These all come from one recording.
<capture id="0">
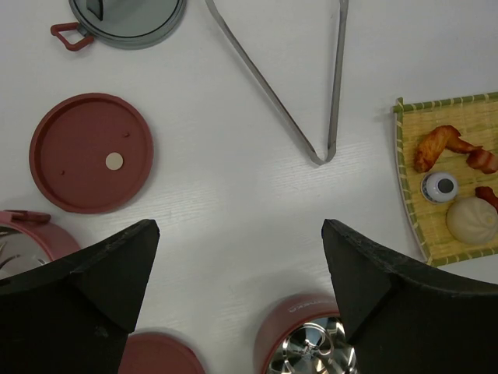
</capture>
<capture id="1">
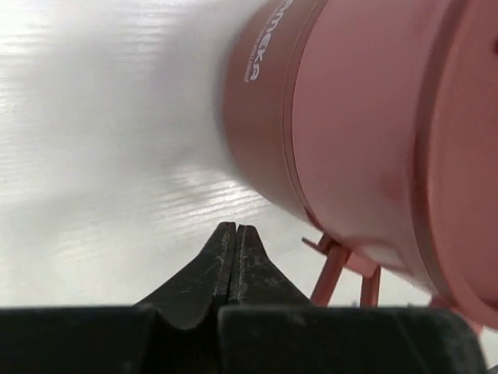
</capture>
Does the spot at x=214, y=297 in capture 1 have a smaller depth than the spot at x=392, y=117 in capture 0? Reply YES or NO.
YES.
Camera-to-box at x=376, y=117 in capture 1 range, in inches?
4.6
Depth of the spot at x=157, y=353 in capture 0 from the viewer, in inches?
13.8
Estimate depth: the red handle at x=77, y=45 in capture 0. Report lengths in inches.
14.2
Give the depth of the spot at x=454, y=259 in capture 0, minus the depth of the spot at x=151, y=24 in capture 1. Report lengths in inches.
6.1
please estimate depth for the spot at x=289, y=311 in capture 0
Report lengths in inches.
12.5
